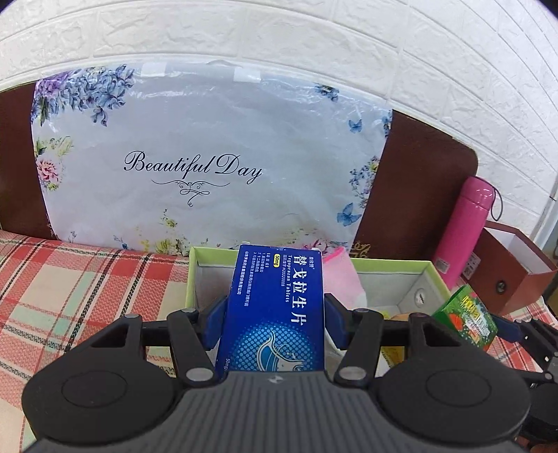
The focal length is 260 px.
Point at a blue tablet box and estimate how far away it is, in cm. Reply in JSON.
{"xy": [274, 320], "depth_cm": 12.9}
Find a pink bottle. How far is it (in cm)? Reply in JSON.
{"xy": [475, 200], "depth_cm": 31.8}
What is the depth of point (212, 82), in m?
0.241
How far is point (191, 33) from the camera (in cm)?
22.0
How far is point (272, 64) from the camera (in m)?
0.256
